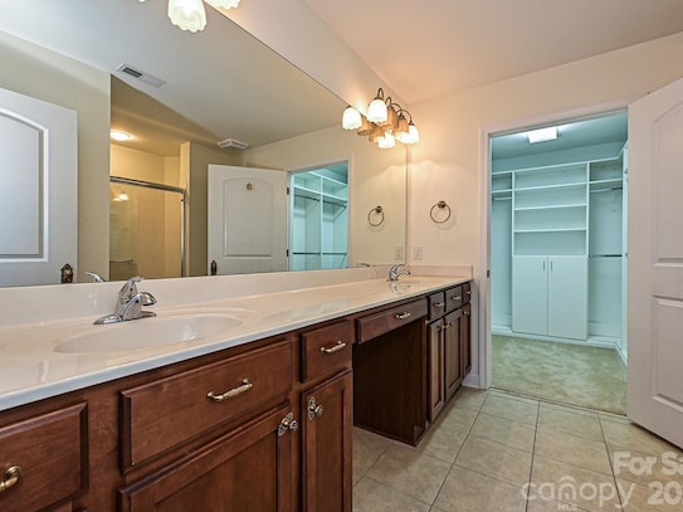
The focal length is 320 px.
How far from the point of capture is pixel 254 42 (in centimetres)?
148

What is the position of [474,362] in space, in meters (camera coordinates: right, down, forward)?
(1.02, 0.82, 2.45)

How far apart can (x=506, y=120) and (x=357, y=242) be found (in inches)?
56.0

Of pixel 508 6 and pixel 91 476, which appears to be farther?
pixel 508 6

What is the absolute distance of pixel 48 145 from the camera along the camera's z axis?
2.90 ft

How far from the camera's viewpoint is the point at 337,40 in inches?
77.7

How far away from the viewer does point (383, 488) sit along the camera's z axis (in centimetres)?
137

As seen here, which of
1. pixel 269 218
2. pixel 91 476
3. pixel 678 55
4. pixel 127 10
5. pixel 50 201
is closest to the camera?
pixel 91 476

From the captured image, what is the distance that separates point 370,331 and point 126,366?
0.81 m

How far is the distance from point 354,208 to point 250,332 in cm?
152

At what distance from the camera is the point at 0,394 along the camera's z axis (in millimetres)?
408

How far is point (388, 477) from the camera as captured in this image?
1.44m

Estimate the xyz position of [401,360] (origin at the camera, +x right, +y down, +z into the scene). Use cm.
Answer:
(31, 54, 168)

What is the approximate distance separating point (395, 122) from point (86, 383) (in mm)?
2405

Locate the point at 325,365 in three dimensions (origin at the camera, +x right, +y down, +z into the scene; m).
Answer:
(-0.05, 0.33, 0.97)

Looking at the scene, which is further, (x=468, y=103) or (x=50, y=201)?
(x=468, y=103)

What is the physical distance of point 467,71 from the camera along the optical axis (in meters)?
2.29

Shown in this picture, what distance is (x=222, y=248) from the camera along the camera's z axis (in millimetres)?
1338

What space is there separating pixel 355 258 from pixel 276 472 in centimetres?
148

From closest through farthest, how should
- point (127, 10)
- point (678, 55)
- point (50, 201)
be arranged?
1. point (50, 201)
2. point (127, 10)
3. point (678, 55)

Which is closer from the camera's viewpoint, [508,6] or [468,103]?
[508,6]

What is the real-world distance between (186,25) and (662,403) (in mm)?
2881

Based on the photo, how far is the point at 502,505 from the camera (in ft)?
4.20
